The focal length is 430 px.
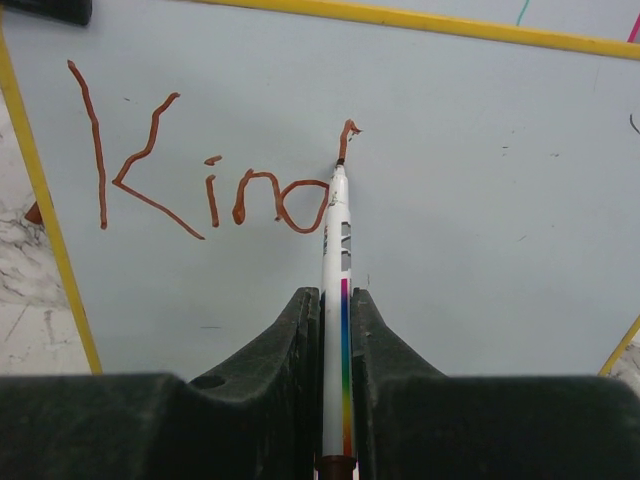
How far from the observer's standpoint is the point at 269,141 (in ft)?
0.624

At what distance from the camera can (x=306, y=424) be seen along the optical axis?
0.094 m

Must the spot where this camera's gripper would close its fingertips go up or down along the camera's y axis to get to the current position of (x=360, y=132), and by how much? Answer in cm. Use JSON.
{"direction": "up", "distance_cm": 6.7}

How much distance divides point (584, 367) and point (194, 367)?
268mm

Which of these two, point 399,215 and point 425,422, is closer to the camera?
point 425,422

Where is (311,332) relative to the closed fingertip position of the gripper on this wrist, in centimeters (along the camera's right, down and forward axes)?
(-0.8, 0.3, -4.0)

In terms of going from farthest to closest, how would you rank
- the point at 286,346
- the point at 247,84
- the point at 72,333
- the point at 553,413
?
the point at 72,333, the point at 247,84, the point at 286,346, the point at 553,413

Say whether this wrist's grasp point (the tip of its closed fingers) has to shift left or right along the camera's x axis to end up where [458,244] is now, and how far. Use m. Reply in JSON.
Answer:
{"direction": "right", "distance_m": 0.068}

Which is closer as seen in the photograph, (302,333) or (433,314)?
(302,333)

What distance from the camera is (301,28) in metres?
0.165

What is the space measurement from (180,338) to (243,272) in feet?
0.203

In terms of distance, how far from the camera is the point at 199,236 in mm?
217

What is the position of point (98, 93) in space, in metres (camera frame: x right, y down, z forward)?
(-0.087, -0.058, 0.176)

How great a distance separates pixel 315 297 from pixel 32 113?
140 mm

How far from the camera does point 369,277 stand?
0.774ft

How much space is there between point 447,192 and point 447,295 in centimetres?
6.8

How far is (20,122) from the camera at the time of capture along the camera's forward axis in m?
0.182

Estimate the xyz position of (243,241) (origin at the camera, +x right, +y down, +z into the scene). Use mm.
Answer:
(-38, 1, 219)

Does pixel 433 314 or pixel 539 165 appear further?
pixel 433 314

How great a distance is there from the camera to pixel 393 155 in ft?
0.644

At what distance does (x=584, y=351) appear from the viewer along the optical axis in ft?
0.934

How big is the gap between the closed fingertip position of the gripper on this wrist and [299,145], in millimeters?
76

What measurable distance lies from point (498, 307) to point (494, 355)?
4.5 centimetres

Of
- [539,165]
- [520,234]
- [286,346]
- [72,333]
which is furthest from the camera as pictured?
[72,333]

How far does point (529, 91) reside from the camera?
18.1 centimetres

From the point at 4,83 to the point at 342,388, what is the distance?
0.559 feet

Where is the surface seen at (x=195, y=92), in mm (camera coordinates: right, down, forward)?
(-49, -59, 177)
